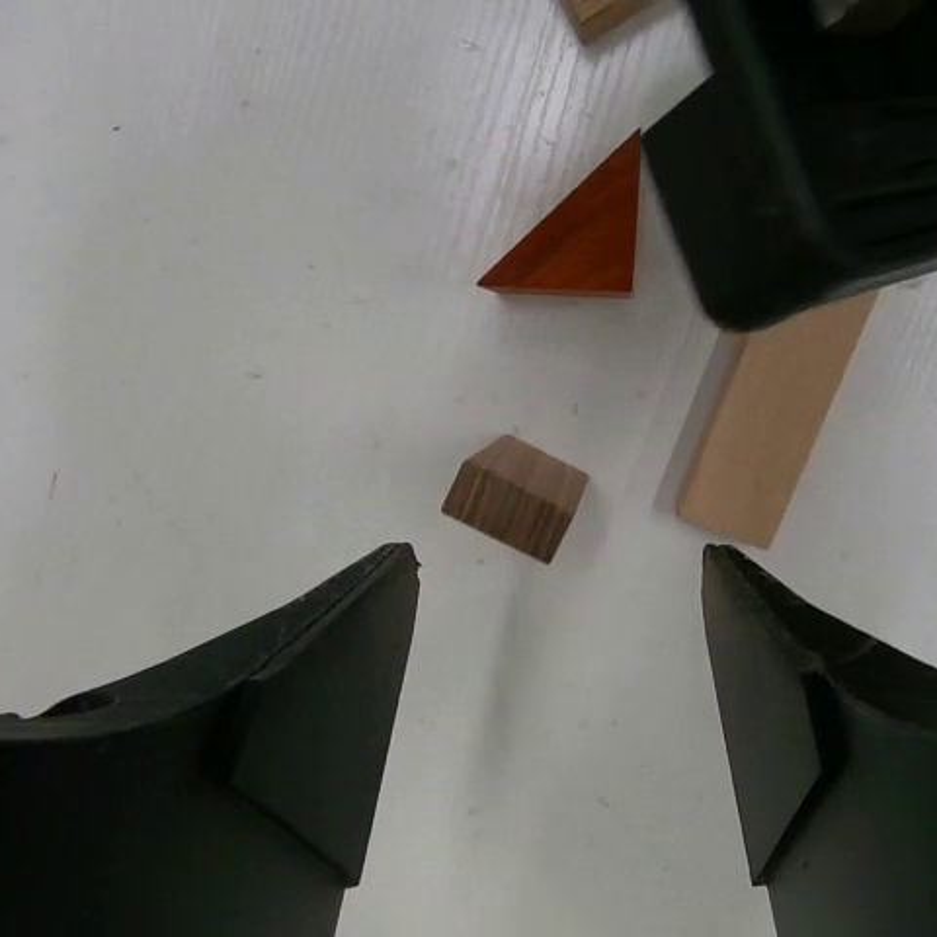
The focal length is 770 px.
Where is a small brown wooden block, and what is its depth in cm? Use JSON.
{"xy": [514, 492], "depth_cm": 18.1}
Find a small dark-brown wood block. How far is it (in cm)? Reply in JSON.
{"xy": [580, 252], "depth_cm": 20.0}
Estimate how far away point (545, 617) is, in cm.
24.8
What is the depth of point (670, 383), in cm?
23.2
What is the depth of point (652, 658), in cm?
24.7
